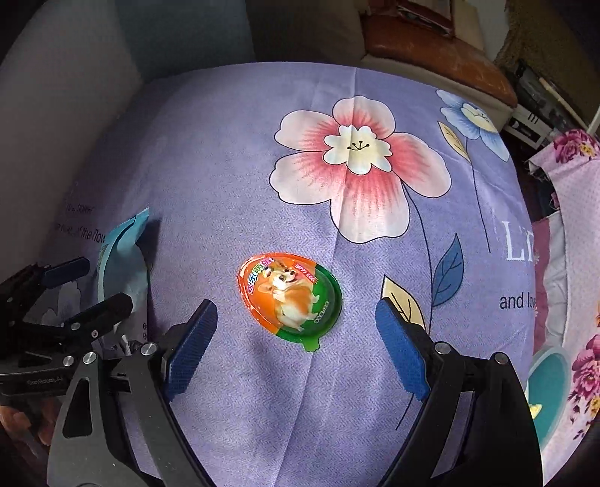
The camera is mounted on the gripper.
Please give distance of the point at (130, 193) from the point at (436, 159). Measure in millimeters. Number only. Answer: 313
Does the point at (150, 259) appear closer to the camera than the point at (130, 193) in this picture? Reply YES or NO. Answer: YES
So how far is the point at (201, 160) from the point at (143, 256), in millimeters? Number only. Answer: 104
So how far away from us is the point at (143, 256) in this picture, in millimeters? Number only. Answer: 167
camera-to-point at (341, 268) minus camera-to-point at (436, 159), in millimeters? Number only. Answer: -32
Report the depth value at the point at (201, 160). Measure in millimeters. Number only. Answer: 199
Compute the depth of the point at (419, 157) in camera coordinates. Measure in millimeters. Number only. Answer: 182
